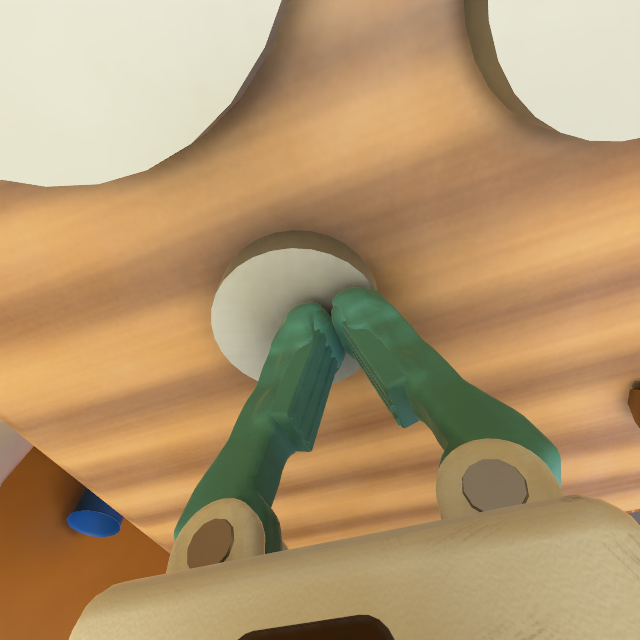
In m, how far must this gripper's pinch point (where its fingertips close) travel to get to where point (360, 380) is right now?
0.043

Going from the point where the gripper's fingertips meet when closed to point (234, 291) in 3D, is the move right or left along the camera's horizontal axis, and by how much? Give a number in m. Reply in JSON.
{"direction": "left", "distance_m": 0.032}

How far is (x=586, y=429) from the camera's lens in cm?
17.6

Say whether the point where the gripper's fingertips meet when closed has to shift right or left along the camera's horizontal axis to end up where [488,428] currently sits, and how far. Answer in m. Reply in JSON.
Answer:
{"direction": "right", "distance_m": 0.025}

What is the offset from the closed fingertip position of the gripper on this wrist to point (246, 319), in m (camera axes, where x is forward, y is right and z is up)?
(-0.001, -0.029, 0.001)

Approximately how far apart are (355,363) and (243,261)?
0.052 m

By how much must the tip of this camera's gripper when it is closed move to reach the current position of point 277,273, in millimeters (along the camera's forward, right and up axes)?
(-10, -18, 14)

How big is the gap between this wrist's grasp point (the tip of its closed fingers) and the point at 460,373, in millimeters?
65

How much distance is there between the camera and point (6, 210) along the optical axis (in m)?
0.116

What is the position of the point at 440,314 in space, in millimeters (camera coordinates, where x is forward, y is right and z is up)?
(139, 44, 2)

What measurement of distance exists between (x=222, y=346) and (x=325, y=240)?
0.049 m

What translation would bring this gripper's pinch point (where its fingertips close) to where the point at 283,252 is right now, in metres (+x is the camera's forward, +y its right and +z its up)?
(-0.014, -0.016, 0.020)

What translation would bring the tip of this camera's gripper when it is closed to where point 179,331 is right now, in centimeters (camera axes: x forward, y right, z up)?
(1.9, -5.8, -0.4)

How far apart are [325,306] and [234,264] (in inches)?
1.22

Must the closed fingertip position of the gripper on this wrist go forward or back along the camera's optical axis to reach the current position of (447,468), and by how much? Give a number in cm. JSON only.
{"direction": "back", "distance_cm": 5.9}

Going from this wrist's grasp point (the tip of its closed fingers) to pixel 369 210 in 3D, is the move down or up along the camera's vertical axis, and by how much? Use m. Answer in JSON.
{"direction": "up", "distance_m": 0.034}

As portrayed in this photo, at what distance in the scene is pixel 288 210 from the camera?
117mm

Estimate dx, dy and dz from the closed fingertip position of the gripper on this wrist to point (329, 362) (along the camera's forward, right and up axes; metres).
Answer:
(-0.010, -0.003, -0.012)

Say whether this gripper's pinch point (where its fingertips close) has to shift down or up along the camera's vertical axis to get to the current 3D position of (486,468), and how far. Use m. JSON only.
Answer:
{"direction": "down", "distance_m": 0.023}

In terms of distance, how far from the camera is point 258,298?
0.118m
